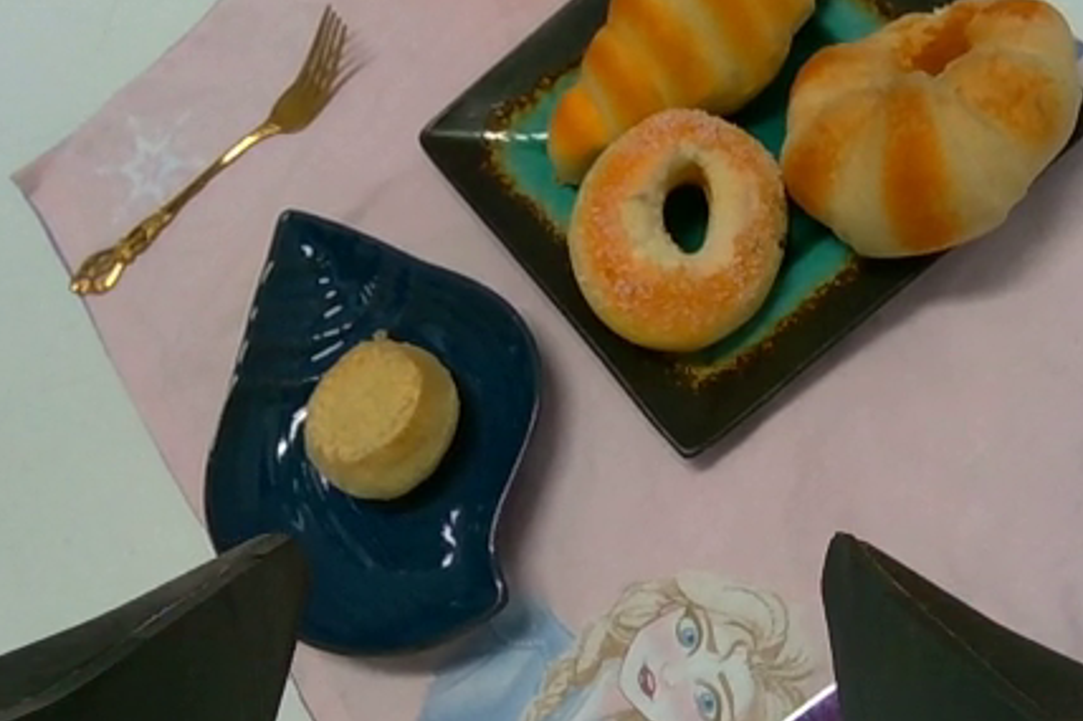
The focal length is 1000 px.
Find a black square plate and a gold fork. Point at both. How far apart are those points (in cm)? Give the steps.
Black square plate: pixel (684, 403), depth ≈ 39.0 cm
Gold fork: pixel (208, 175), depth ≈ 51.7 cm
Gap across the image ≈ 27.0 cm
Depth gap = 51.7 − 39.0 = 12.7 cm
Straight-line distance = √(gap across the image² + depth gap²) = √(27.0² + 12.7²) = 29.8 cm
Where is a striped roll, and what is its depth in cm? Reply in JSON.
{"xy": [929, 115], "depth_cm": 33.4}
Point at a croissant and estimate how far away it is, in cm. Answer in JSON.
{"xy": [697, 3], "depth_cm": 38.8}
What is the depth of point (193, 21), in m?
0.553
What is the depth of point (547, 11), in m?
0.477
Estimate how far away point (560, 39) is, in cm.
44.8
